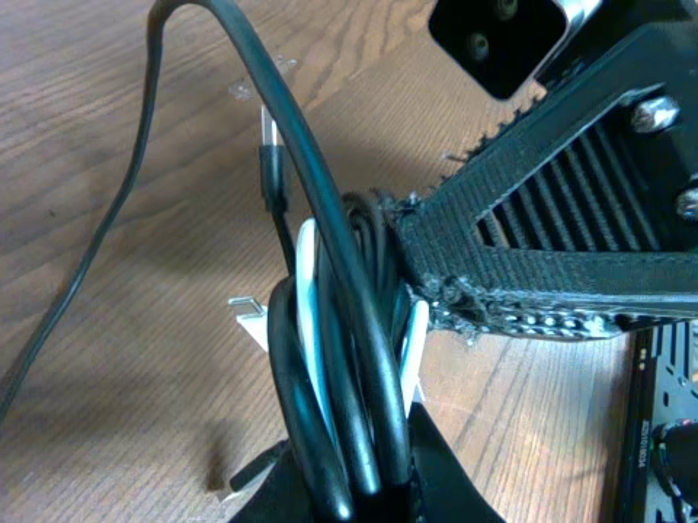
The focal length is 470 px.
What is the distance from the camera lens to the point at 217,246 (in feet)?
0.99

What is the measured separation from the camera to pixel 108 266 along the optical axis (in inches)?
10.47

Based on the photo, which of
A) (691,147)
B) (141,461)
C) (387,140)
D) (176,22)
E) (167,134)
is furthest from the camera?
(387,140)

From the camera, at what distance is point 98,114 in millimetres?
307

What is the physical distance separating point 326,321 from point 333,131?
349mm

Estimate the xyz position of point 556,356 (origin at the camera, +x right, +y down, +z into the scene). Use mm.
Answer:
(179, 82, 397)

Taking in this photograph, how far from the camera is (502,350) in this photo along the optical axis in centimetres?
37.2

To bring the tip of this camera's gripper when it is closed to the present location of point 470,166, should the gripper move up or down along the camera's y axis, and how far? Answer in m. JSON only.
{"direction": "up", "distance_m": 0.052}

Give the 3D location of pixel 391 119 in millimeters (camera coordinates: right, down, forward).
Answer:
(41, -134, 446)

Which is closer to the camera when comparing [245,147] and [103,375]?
[103,375]

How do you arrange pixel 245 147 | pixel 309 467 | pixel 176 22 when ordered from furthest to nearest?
pixel 176 22 > pixel 245 147 > pixel 309 467

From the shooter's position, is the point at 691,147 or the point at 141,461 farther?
the point at 141,461

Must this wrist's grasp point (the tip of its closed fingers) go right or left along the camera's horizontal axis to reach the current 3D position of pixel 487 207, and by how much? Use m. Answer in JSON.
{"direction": "right", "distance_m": 0.022}

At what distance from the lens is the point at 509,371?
1.199 feet

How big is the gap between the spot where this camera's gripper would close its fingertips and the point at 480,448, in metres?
0.26

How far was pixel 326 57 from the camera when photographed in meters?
0.44

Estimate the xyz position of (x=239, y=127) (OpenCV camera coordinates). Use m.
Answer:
(-0.081, -0.100, 0.356)

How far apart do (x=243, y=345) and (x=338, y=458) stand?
0.741 ft

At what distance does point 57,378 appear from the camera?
231 millimetres

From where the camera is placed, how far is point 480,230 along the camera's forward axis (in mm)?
89

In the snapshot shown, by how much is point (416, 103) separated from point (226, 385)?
0.34 metres

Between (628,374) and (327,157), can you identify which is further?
(628,374)

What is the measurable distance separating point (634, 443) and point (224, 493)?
0.32 m

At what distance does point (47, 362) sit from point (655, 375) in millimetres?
451

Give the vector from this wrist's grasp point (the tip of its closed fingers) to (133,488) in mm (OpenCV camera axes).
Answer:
(-104, 72, 129)

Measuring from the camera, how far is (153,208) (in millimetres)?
294

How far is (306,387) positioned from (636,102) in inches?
3.36
